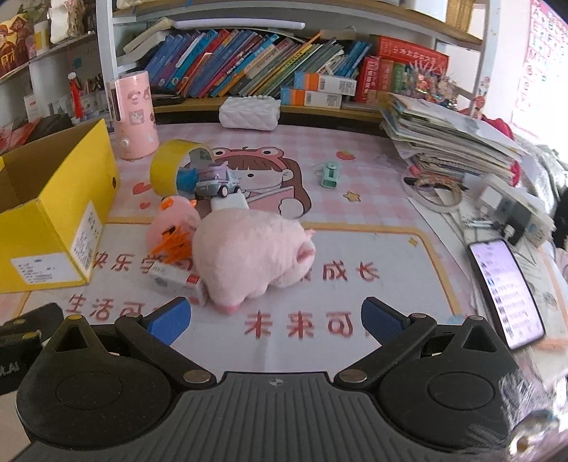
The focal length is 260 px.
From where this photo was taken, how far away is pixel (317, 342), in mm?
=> about 215 millimetres
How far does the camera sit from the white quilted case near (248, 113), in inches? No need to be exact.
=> about 20 inches
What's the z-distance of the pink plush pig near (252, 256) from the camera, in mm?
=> about 205 millimetres
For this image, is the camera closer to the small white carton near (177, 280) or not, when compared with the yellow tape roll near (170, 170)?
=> yes
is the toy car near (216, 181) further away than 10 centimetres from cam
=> yes
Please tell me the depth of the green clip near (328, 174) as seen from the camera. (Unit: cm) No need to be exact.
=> about 39 centimetres
